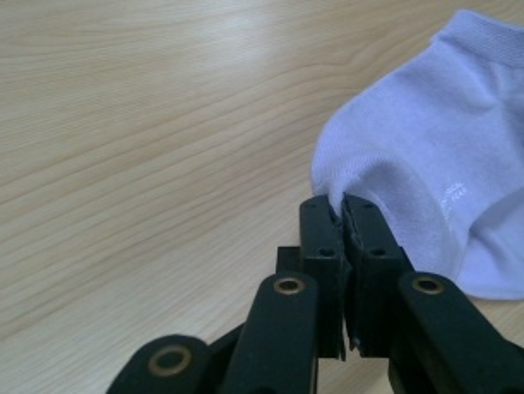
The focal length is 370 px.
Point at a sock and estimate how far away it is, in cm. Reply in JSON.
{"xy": [440, 141], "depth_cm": 16.2}
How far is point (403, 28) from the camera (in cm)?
31.5
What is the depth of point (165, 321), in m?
0.165
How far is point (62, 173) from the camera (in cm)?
19.2
